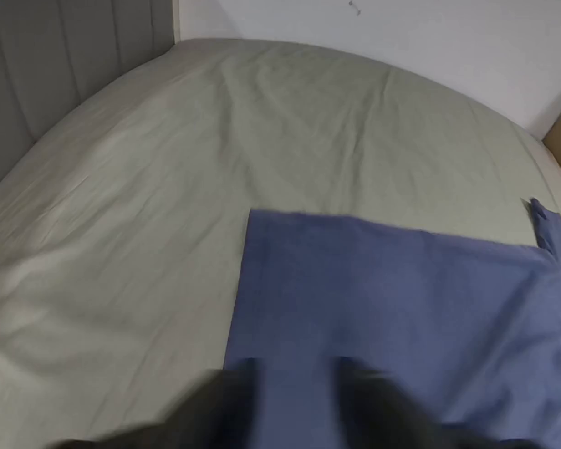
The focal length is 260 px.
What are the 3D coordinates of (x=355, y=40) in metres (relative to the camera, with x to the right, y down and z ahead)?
(0.227, -0.601, 0.683)

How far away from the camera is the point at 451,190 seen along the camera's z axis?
0.30 m

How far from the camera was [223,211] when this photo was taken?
0.24 metres

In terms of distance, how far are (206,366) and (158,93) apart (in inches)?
18.01

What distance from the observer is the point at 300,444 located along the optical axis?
0.406 feet

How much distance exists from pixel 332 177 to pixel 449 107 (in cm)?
52.2

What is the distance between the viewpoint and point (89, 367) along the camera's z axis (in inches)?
5.44

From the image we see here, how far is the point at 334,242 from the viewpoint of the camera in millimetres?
226

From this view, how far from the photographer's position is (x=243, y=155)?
29.5cm

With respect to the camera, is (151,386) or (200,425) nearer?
(200,425)

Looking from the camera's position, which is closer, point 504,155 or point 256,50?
point 504,155

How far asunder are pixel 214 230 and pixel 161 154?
14.2 cm

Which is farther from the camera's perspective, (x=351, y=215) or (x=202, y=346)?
(x=351, y=215)

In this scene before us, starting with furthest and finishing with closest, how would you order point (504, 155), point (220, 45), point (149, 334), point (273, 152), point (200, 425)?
point (220, 45), point (504, 155), point (273, 152), point (149, 334), point (200, 425)

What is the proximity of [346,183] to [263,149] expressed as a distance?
0.349ft

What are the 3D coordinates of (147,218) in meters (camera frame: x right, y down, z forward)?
(-0.126, -0.008, 0.228)

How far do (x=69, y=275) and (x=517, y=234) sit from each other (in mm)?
543

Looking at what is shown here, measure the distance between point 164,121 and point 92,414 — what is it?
0.36m

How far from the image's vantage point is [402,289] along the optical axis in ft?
0.67

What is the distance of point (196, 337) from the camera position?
165 millimetres

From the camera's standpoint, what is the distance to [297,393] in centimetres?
14.6

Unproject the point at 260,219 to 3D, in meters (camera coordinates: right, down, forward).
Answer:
(-0.018, -0.004, 0.236)

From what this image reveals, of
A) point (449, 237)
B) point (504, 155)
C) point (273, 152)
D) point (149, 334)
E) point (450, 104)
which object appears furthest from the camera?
point (450, 104)
